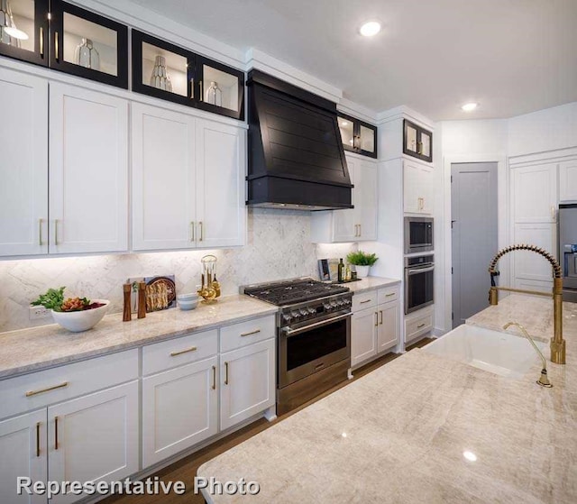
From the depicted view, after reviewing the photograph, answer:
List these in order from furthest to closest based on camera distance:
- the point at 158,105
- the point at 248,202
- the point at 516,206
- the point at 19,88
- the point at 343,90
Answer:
the point at 516,206, the point at 343,90, the point at 248,202, the point at 158,105, the point at 19,88

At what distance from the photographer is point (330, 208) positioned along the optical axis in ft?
10.3

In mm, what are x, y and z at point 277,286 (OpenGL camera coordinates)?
(-114, -346, -3006)

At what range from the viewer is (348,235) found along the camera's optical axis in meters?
3.50

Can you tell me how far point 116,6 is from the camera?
189cm

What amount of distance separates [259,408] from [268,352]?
1.40 feet

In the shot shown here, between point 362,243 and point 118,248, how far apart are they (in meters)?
2.99

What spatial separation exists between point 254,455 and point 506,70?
3.77 m

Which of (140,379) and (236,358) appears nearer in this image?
(140,379)

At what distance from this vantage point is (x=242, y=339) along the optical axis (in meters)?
2.17

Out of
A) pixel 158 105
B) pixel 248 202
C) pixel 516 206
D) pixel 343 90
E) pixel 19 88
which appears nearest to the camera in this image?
pixel 19 88

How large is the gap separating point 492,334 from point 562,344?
1.60ft

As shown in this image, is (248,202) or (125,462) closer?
(125,462)

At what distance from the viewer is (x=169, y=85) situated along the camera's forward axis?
215 cm

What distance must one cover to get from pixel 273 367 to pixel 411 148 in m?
3.17

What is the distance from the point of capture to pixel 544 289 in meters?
3.83

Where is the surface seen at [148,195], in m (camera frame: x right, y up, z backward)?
(-0.97, 0.39, -2.05)

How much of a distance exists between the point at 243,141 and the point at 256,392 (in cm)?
205

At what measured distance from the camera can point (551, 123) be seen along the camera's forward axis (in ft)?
12.3

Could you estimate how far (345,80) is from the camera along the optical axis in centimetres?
300

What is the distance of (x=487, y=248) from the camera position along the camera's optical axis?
413 cm

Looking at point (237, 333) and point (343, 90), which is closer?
point (237, 333)

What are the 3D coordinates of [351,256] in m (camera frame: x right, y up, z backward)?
(0.80, -0.06, -3.79)
